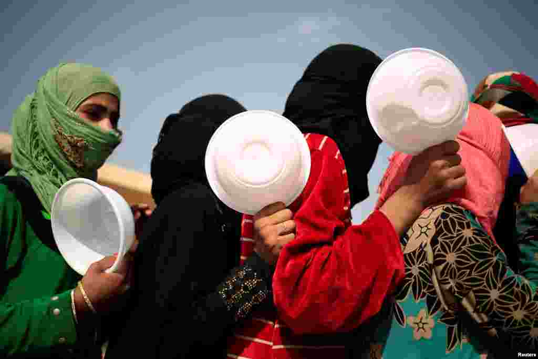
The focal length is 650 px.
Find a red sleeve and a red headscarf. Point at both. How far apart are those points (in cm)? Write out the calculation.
Red sleeve: pixel (334, 254), depth ≈ 125.0 cm
Red headscarf: pixel (475, 163), depth ≈ 132.0 cm
Offset in the image plane ≈ 34.4 cm
Depth offset = 132.0 − 125.0 = 7.0 cm
Straight-line distance = √(offset in the image plane² + depth offset²) = √(34.4² + 7.0²) = 35.1 cm
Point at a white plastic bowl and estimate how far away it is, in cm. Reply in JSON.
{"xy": [258, 161], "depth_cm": 123.5}
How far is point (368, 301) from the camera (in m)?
1.236
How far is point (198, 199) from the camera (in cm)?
152.8
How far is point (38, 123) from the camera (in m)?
1.853
